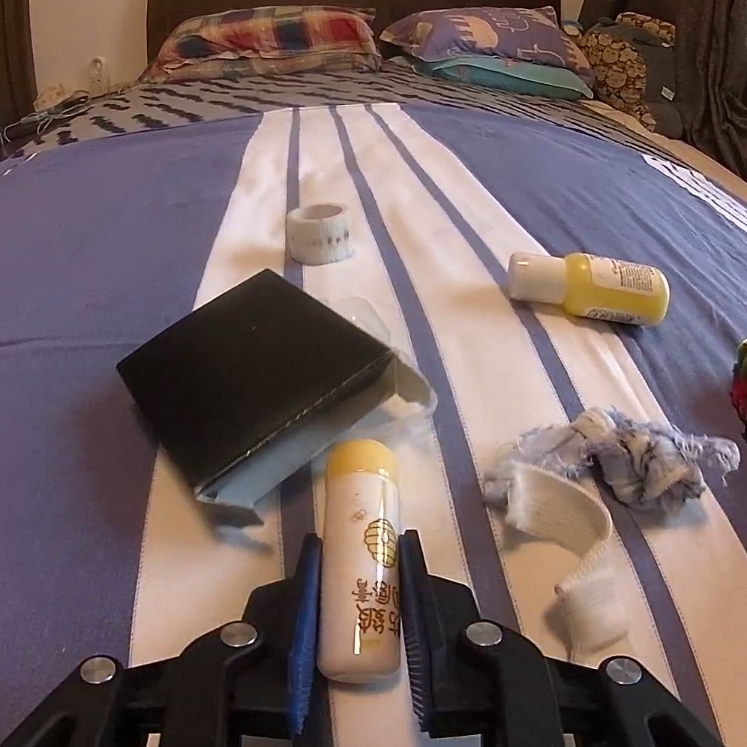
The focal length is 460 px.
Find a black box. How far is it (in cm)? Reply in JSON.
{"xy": [253, 376], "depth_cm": 13.4}
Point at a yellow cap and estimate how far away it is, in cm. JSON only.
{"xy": [361, 457], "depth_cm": 12.7}
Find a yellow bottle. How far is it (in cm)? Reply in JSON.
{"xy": [595, 288], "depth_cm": 18.6}
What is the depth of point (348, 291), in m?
0.212
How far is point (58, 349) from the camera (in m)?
0.179
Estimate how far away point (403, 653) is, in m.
0.105
